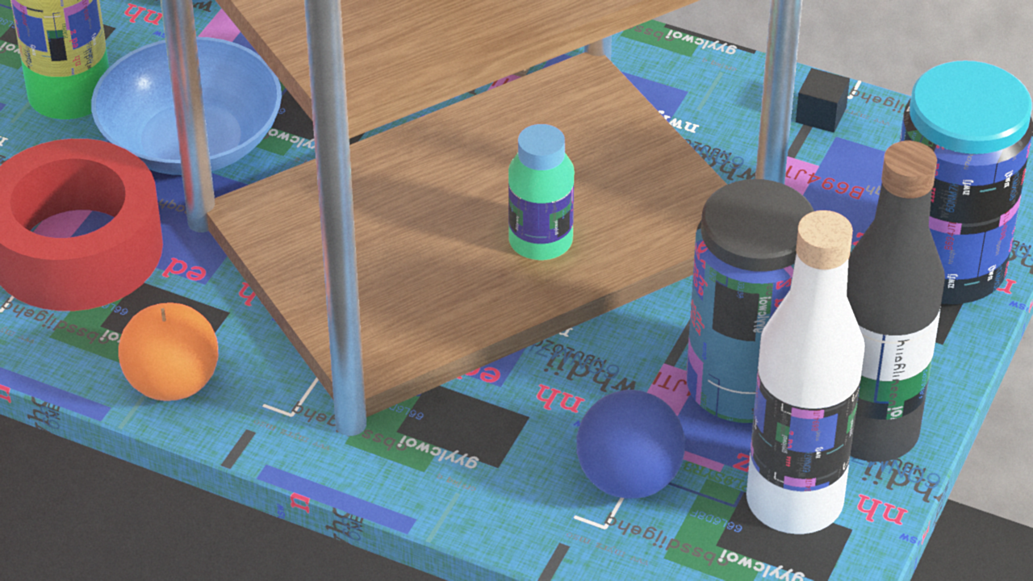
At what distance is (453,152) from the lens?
1.861m

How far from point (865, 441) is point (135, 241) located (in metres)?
0.491

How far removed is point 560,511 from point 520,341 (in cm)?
13.8

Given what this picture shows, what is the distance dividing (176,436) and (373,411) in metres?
0.125

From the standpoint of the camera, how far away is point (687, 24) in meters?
2.328

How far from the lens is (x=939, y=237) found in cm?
173.4

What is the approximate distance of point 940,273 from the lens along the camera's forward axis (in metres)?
1.598

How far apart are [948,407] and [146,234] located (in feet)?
1.751

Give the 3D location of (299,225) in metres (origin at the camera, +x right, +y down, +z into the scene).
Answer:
(-0.146, -0.044, 1.811)

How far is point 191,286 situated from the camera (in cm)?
179.5

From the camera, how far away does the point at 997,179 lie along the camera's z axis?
169.8cm

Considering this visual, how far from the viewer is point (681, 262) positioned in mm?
1787

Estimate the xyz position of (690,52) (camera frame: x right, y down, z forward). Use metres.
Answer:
(0.126, -0.173, 1.960)

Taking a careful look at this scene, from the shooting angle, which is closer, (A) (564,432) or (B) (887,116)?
(A) (564,432)

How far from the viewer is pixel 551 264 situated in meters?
1.785

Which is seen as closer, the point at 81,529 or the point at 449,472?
the point at 449,472

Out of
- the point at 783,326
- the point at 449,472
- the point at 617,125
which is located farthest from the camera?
the point at 617,125

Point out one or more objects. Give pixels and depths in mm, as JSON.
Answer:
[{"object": "bottle", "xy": [896, 306], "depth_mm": 1588}, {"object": "jar", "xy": [972, 169], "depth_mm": 1687}]
